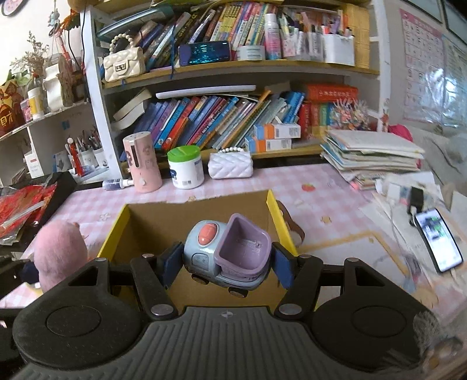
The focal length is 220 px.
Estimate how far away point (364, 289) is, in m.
0.059
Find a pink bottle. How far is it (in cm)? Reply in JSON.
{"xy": [143, 161], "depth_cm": 56.8}
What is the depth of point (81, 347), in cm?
3.4
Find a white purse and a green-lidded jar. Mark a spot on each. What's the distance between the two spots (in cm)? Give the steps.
White purse: at (230, 165), depth ~ 60.7 cm
Green-lidded jar: at (185, 166), depth ~ 57.0 cm
Difference in the image plane ~ 12.2 cm
Depth difference = 60.7 - 57.0 = 3.7 cm
Distance = sqrt(difference in the image plane**2 + depth difference**2) = sqrt(12.2**2 + 3.7**2) = 12.7 cm
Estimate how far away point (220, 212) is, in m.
0.352
